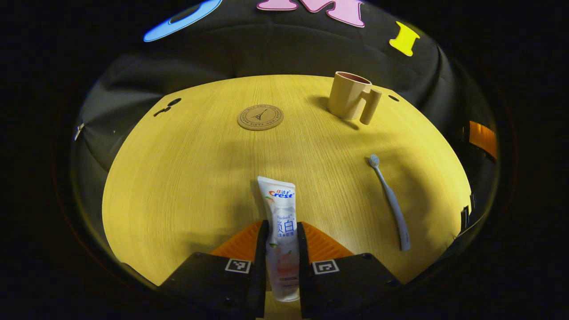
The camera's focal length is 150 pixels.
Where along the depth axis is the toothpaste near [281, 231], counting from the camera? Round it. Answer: Around 5in.
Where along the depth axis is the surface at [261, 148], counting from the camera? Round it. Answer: Around 8in.
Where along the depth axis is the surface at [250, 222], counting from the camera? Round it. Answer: Around 6in.
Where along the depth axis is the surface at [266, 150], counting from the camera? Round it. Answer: Around 8in.
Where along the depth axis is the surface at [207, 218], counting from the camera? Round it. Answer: Around 6in.
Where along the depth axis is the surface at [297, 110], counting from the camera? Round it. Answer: Around 11in.
